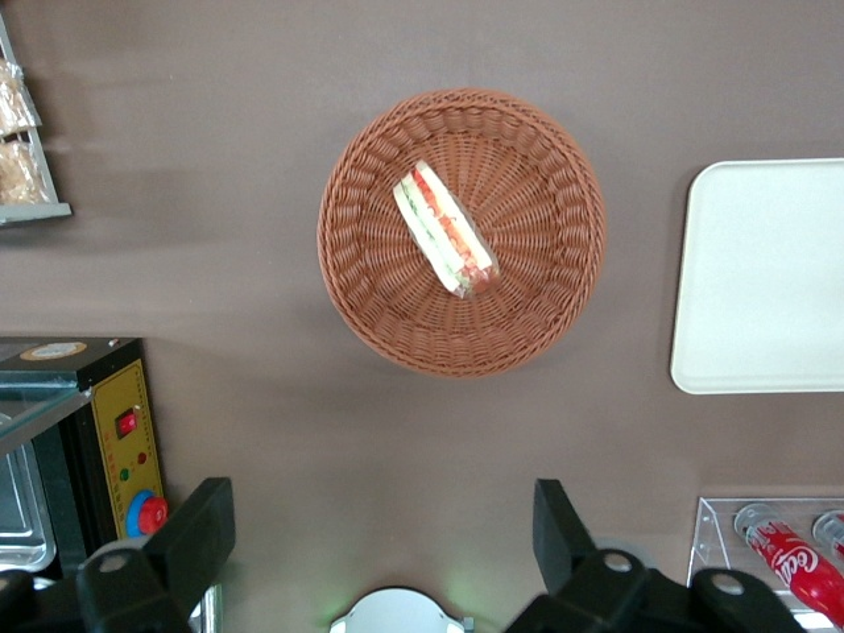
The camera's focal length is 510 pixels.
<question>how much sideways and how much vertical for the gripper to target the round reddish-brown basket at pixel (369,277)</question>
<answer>0.048 meters left, 0.034 meters up</answer>
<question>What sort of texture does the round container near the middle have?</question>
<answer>A woven, wicker-like texture</answer>
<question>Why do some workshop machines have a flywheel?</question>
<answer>A flywheel stores rotational energy, which helps keep the machine's speed steady.</answer>
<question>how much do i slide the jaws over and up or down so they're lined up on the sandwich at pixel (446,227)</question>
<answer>0.034 meters right, 0.088 meters up</answer>
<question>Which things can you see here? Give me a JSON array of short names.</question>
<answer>["wicker basket", "wrapped sandwich", "white tray", "black and yellow machine", "bottles with red labels", "clear bin", "packaged items on a rack", "black gripper parts", "white rounded device"]</answer>
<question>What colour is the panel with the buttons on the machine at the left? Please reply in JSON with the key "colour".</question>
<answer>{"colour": "yellow"}</answer>
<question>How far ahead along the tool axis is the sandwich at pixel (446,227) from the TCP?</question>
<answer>about 0.336 meters</answer>
